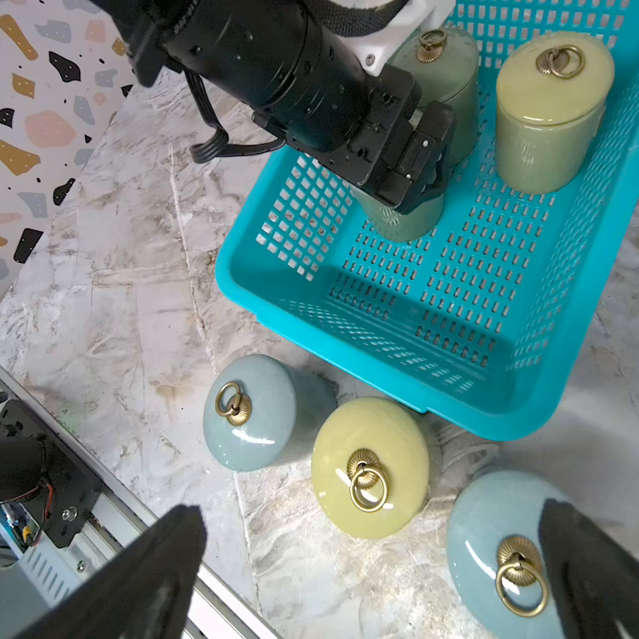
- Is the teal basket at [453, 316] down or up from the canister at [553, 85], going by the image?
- down
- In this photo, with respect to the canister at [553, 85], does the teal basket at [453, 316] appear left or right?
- left
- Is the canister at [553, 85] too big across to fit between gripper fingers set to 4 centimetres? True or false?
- true
